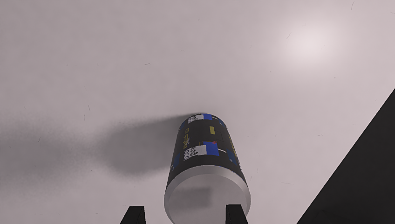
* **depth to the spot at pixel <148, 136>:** 11 in
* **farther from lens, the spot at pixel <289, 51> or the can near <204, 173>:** the spot at pixel <289, 51>
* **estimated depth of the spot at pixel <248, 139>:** 11 in
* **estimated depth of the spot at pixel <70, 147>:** 11 in
